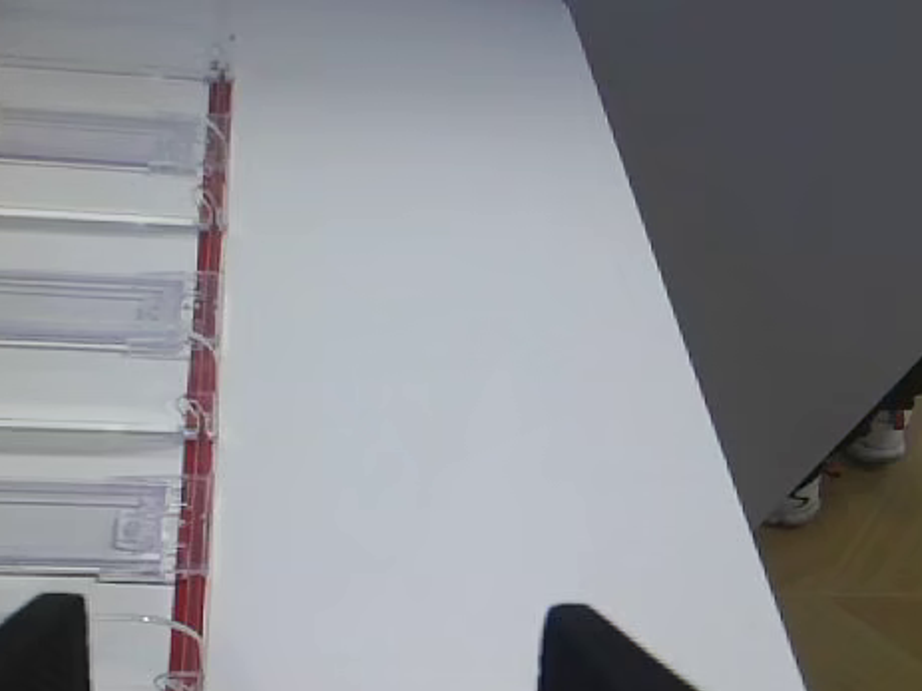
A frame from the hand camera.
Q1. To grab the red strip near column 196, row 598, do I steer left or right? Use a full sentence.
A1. The side of the gripper that the red strip near column 196, row 598 is on is the left.

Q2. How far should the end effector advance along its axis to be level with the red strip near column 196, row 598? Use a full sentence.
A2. Along the gripper's pointing direction, the red strip near column 196, row 598 lies ahead of the fingertips by 17.2 centimetres.

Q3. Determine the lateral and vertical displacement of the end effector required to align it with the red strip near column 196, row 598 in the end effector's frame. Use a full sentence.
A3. The sideways and vertical offset from the gripper's axis to the red strip near column 196, row 598 is 4.2 centimetres to the left and 9.4 centimetres down.

